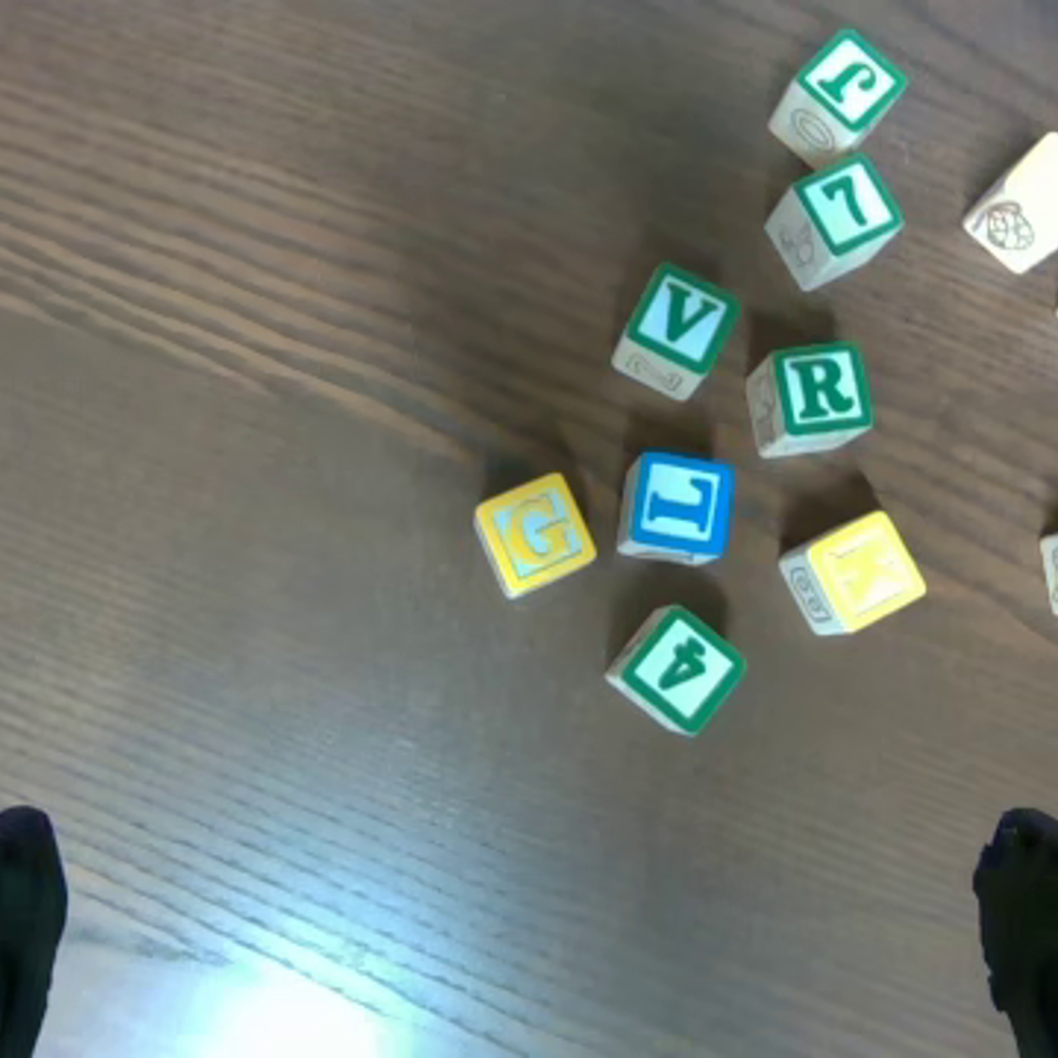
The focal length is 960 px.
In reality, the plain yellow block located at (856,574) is 4cm wide.
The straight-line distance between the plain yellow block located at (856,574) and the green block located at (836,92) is 17cm.
